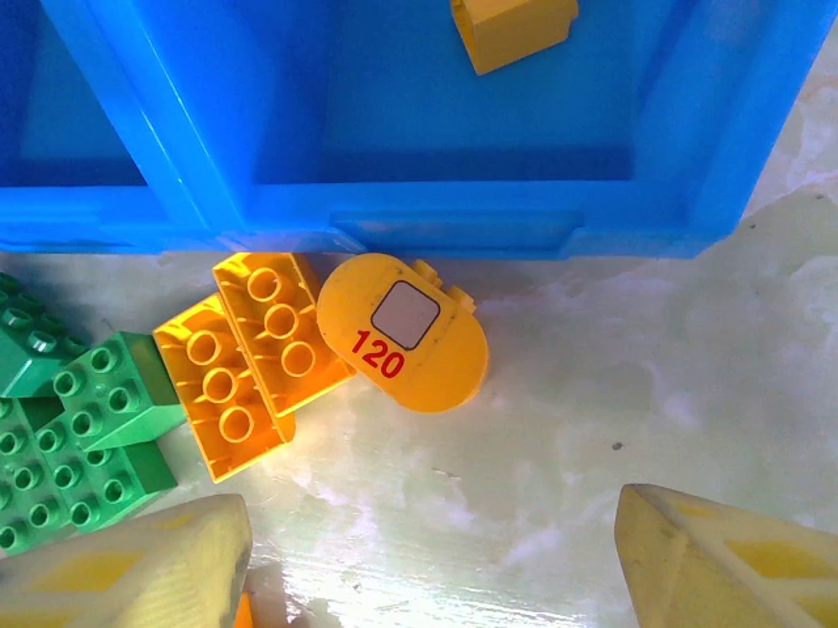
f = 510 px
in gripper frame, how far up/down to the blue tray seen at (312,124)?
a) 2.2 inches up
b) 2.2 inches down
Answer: a)
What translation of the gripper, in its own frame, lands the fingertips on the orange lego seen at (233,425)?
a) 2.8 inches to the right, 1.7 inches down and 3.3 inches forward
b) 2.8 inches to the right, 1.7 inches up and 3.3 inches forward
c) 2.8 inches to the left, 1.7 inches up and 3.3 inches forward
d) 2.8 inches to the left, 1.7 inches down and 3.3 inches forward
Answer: d)
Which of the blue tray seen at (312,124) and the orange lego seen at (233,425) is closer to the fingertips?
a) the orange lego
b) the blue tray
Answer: a)
